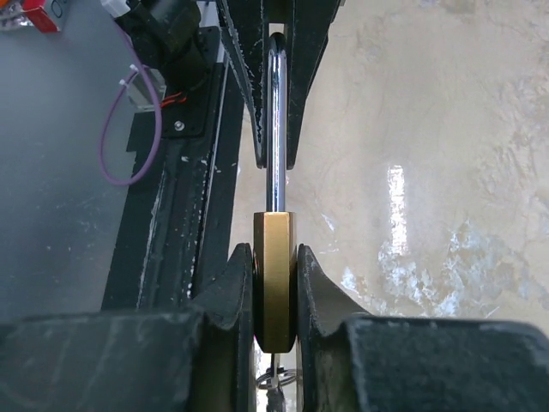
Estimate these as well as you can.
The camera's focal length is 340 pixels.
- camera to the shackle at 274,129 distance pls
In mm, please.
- Depth: 134 millimetres.
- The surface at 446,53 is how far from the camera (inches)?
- Its depth is about 17.3 inches.
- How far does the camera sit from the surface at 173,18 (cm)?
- The depth is 38.4 centimetres.
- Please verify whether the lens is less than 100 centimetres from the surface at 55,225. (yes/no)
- Yes
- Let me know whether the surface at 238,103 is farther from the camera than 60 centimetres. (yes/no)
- No
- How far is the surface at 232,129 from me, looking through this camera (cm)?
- About 46.5 centimetres.
